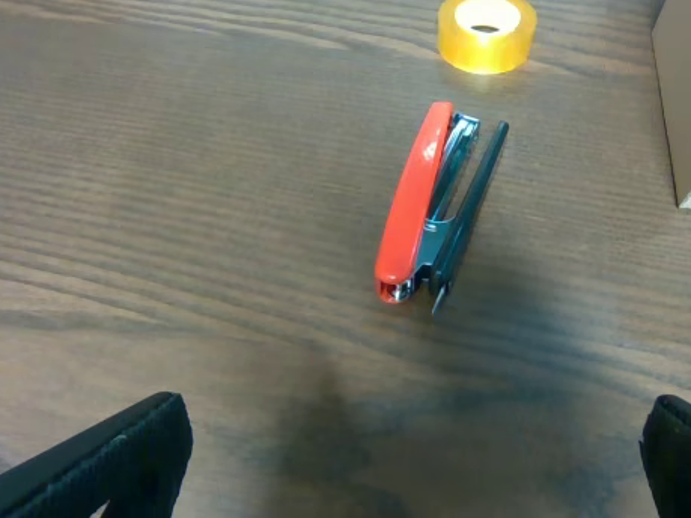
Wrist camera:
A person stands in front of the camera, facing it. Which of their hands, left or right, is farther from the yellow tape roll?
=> Right.
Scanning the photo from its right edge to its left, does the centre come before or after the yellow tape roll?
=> After.
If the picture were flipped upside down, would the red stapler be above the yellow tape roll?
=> Yes.
